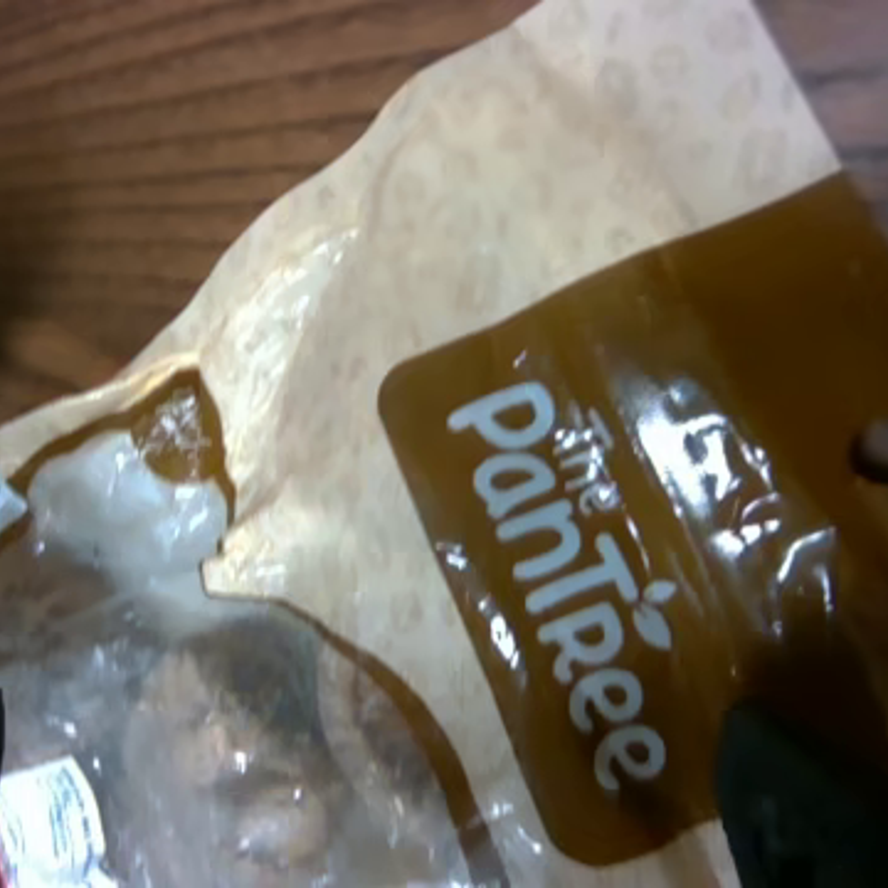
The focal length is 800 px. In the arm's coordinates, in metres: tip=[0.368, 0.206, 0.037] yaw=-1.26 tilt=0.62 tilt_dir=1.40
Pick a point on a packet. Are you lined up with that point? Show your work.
Packet: pixel (546, 405)
Going straight down, the gripper lands at: (468, 648)
Offset right in the image ≈ 0.008 m
Offset up in the image ≈ 0.036 m
Image right, in the arm's axes = (cos(yaw), sin(yaw)) = (cos(-1.26), sin(-1.26)) = (0.306, -0.952)
Image up, in the arm's axes = (-sin(yaw), cos(yaw)) = (0.952, 0.306)
Move = offset right × image right + offset up × image up = 0.008 × (0.306, -0.952) + 0.036 × (0.952, 0.306) = (0.037, 0.003) m
Goal = tip + move = (0.368, 0.206) + (0.037, 0.003) = (0.405, 0.209) m
Length of the move = √(0.037² + 0.003²) = 0.037 m
Lined up (within 0.02 m)? 0.037 ≥ 0.02, so no
